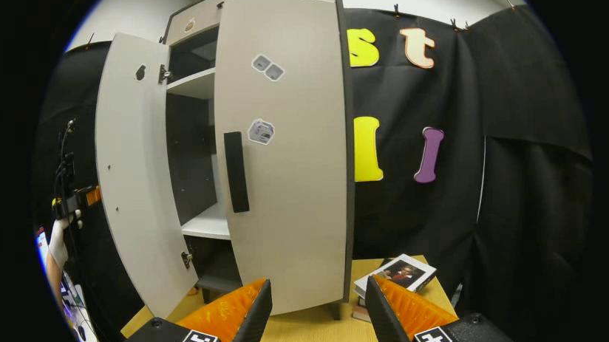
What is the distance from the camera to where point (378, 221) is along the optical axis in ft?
3.290

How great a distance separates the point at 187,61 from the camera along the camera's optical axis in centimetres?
56.4

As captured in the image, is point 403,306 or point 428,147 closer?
point 403,306

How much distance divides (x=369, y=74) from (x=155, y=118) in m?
0.865

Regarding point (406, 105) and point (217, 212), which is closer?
point (217, 212)

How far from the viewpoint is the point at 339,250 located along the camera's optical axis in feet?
1.490

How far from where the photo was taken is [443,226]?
95.2 centimetres

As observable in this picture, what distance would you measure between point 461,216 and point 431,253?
28.6 centimetres

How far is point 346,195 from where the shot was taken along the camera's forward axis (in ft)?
1.437

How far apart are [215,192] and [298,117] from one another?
503 millimetres

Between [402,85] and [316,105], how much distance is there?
2.326 ft

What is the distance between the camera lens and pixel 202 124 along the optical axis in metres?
0.696

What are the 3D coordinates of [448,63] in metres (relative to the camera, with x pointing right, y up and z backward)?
(0.726, 0.687, -0.808)

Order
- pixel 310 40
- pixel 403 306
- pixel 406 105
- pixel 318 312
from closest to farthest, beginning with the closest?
pixel 403 306 < pixel 310 40 < pixel 318 312 < pixel 406 105

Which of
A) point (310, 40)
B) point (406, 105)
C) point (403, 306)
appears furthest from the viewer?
point (406, 105)

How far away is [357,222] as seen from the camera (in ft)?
3.324

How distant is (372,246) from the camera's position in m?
1.028

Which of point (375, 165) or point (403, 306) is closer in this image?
point (403, 306)

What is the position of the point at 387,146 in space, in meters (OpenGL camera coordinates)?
(0.364, 0.133, -0.942)

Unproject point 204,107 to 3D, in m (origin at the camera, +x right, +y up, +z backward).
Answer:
(-0.349, 0.268, -0.697)

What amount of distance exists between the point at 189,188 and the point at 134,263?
316 millimetres

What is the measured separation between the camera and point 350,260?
462mm

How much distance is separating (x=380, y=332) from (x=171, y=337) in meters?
0.108
